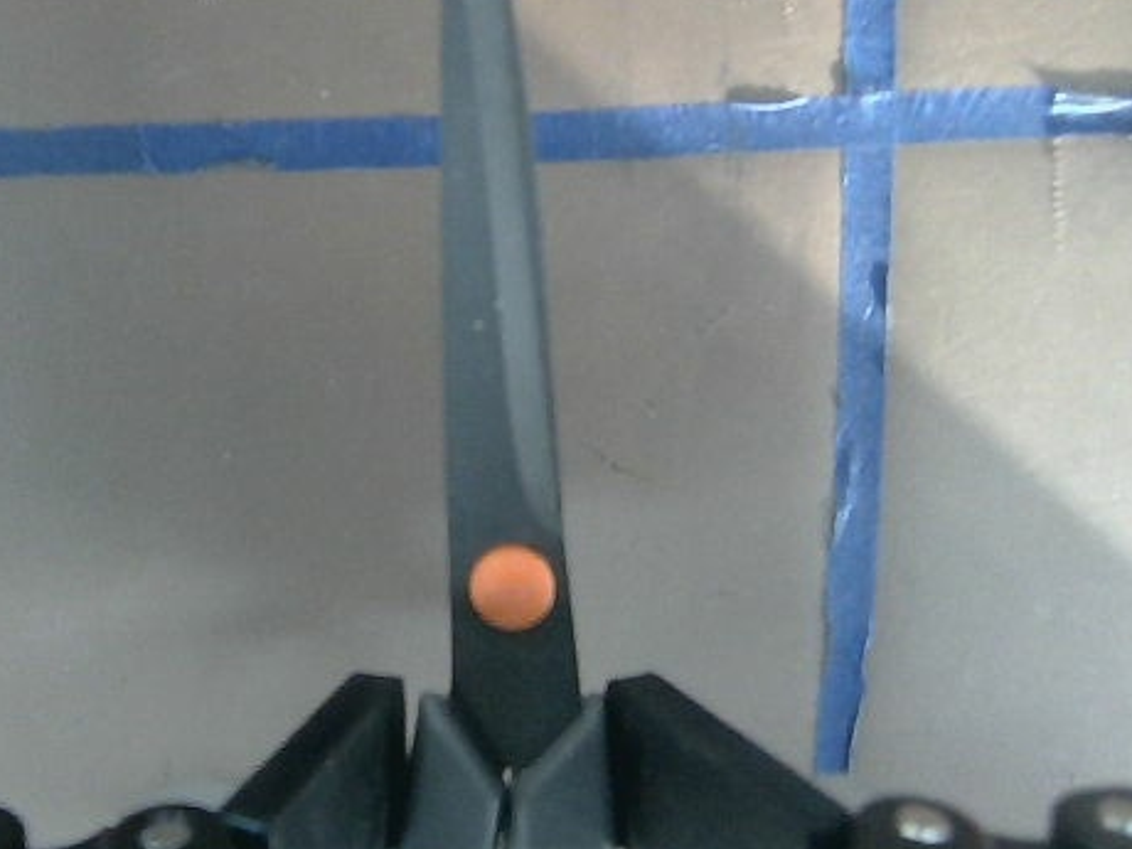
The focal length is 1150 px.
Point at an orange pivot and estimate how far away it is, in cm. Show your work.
Location: (510, 579)
Opposite edges: (511, 545), (511, 633)
Apparent size = 633 − 545 = 88 px
Actual size ≈ 1.1 cm
Distance from the camera = focal length × actual size ÷ apparent size = 1150 × 1.1 ÷ 88 = 14.4 cm
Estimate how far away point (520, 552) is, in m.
0.14
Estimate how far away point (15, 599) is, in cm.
25.8
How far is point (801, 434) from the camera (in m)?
0.24
